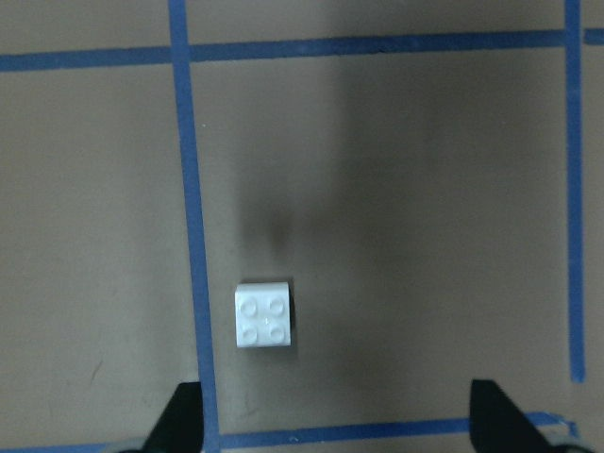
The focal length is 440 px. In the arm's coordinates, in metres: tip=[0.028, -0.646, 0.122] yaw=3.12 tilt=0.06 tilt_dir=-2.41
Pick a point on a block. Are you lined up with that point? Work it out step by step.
Block: at (262, 325)
Where the gripper would land: (317, 304)
Gap right in the image ≈ -0.034 m
Gap up in the image ≈ -0.007 m
Image right, in the arm's axes = (cos(yaw), sin(yaw)) = (cos(3.12), sin(3.12)) = (-1.000, 0.022)
Image up, in the arm's axes = (-sin(yaw), cos(yaw)) = (-0.022, -1.000)
Move = gap right * image right + gap up * image up = -0.034 * (-1.000, 0.022) + (-0.007) * (-0.022, -1.000) = (0.034, 0.006) m
Target = tip + move = (0.028, -0.646) + (0.034, 0.006) = (0.062, -0.640) m
Distance to move = sqrt(0.034^2 + 0.006^2) = 0.035 m
Lined up (within 0.02 m)? 0.035 >= 0.02, so no
